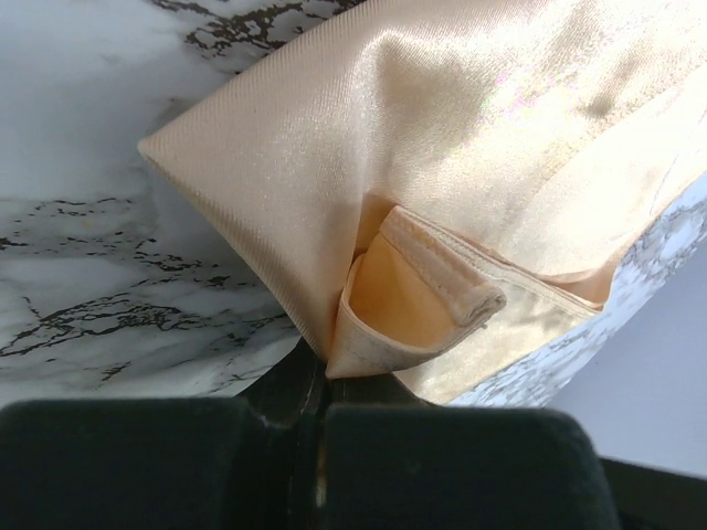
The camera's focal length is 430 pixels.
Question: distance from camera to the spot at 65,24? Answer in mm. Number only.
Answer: 62

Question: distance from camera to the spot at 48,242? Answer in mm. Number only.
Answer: 80

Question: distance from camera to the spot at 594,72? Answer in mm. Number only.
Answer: 135

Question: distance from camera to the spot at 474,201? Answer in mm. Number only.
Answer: 144

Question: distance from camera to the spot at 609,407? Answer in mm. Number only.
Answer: 615

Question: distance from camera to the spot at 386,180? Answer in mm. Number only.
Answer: 112

